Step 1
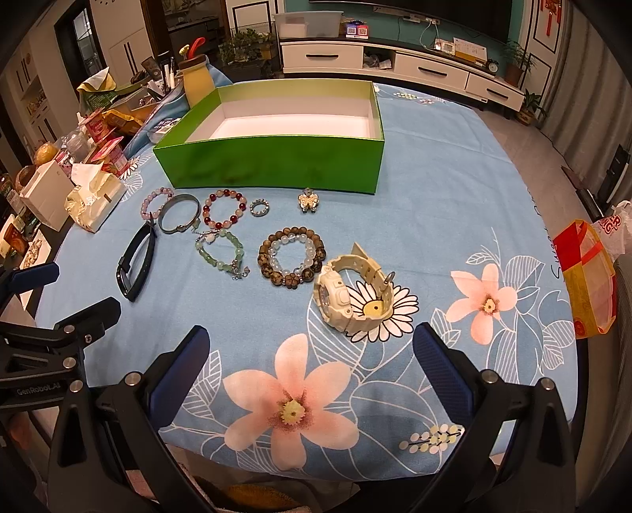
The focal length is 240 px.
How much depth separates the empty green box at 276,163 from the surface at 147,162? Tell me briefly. 9.6cm.
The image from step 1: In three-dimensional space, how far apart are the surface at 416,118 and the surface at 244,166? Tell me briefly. Around 34.1cm.
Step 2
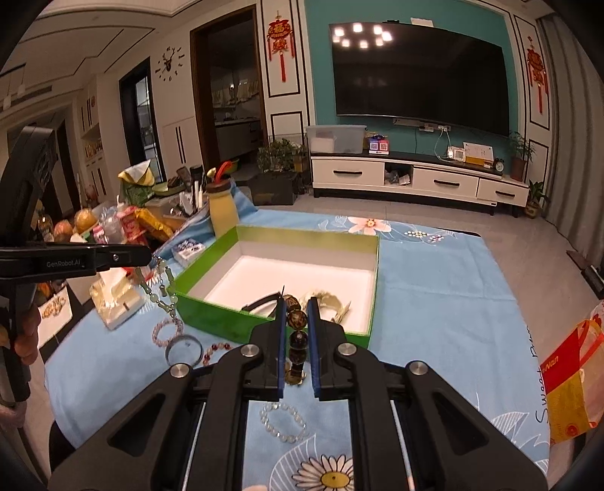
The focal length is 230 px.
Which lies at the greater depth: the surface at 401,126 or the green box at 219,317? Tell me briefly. the surface at 401,126
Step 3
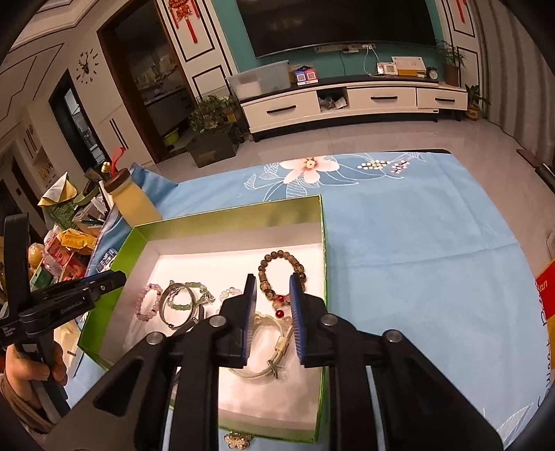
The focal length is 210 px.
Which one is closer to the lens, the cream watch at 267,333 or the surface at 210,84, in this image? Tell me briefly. The cream watch at 267,333 is nearer.
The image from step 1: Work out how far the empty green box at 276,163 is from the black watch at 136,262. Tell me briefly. Roughly 20.2cm.
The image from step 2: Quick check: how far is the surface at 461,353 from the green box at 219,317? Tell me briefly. Close to 32.3cm.
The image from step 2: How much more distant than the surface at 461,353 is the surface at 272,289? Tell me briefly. Estimated 15.4cm.
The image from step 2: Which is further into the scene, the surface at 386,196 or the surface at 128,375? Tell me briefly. It's the surface at 386,196.
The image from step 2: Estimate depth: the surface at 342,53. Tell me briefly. It's 147.7cm away.
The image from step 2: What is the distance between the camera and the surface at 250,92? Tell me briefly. The depth is 339.4cm.
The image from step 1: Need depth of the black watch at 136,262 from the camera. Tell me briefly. About 23.5cm.
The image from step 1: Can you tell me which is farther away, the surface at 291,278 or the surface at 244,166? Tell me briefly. The more distant is the surface at 244,166.
